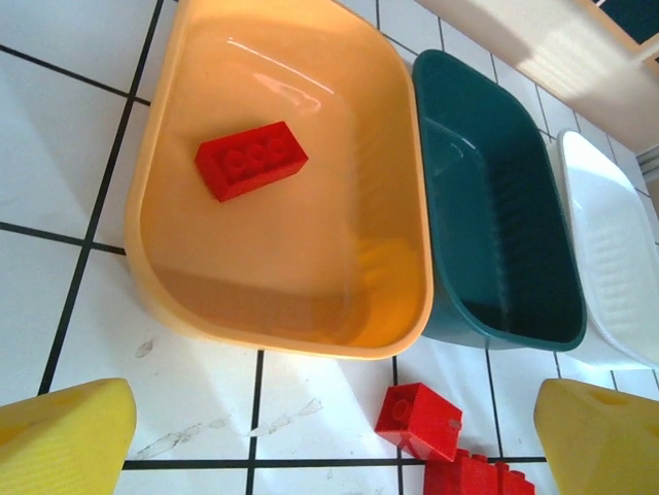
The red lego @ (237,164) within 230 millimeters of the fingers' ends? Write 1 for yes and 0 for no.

1

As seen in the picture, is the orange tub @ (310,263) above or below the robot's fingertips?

above

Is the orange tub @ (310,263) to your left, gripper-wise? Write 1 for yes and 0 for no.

1

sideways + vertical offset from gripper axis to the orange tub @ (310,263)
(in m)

left: 0.014; down: 0.056

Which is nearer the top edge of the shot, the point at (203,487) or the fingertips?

the fingertips

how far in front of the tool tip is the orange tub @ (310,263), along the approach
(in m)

0.169

